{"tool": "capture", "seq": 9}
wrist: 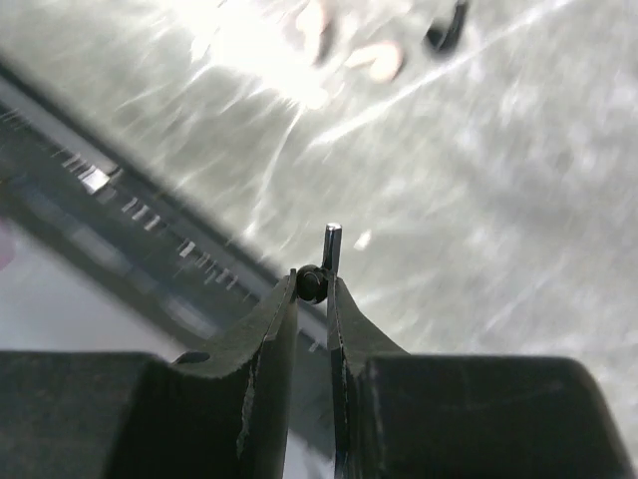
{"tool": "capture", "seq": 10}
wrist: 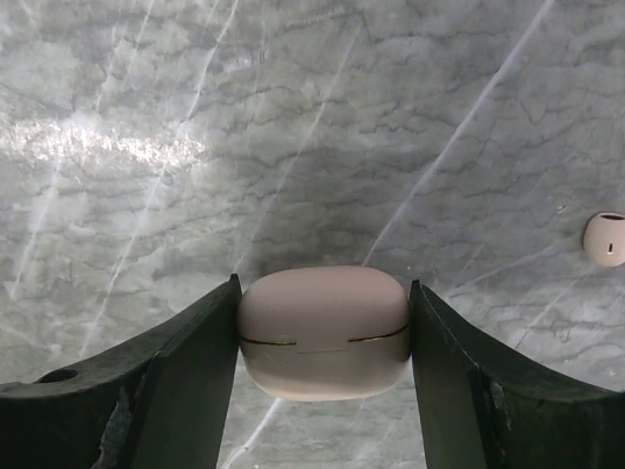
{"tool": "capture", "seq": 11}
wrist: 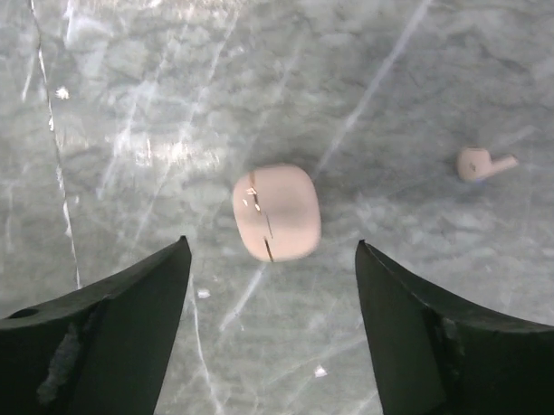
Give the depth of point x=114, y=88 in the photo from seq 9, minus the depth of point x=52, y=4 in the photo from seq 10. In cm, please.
17.1cm
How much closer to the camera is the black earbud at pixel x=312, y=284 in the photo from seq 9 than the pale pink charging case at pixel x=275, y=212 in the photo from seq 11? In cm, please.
4.3cm
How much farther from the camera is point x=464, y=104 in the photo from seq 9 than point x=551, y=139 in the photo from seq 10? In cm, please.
9.6cm
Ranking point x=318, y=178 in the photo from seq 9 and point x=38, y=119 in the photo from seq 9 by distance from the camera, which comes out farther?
point x=38, y=119 in the photo from seq 9
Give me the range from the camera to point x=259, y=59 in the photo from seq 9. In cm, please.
about 25.7cm
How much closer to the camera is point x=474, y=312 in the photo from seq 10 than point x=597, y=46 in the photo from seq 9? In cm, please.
3.5cm
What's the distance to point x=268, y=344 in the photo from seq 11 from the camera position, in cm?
about 25.4cm
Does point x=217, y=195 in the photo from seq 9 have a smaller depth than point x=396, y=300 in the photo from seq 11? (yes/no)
no
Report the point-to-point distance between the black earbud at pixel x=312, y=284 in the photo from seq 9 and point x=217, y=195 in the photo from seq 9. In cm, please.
about 19.7cm
